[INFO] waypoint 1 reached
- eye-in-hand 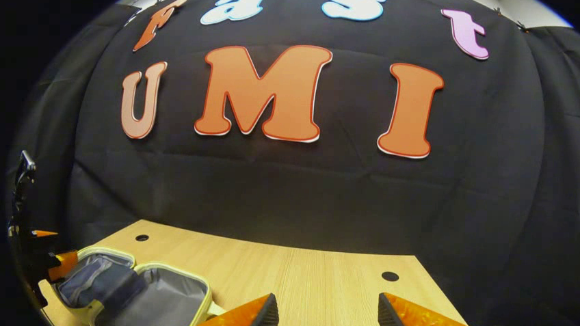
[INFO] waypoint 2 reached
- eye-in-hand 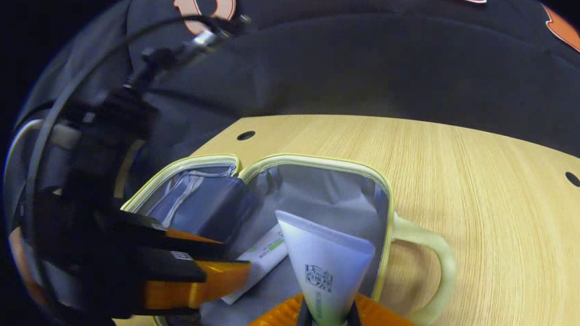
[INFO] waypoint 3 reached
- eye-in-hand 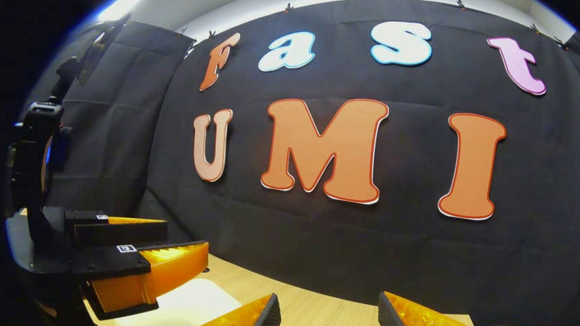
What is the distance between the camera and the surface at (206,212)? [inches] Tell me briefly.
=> Roughly 33.2in.
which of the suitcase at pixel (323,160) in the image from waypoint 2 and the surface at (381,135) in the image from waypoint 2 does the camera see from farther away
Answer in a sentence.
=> The surface at (381,135) in the image from waypoint 2 lies farther out.
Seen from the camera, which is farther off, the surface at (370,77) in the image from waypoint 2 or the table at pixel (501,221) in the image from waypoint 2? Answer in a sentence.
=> The more distant is the surface at (370,77) in the image from waypoint 2.
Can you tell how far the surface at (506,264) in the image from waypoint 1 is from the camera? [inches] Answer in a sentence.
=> The camera is 19.6in from the surface at (506,264) in the image from waypoint 1.
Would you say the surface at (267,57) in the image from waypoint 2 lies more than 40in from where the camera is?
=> no
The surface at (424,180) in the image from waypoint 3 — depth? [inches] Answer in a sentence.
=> It's roughly 17.7in from the lens.
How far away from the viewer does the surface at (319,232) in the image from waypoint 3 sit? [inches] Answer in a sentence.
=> It's about 22.8in away.
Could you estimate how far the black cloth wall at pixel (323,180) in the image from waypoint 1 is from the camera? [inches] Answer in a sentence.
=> The depth is 22.7in.
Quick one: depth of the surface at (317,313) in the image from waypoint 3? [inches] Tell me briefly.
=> Maybe 18.9in.
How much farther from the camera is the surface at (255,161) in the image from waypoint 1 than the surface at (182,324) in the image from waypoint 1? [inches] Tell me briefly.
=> 13.3in, approximately.
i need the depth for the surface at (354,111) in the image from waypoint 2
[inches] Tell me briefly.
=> 23.0in or so.
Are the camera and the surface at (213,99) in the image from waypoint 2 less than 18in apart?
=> no
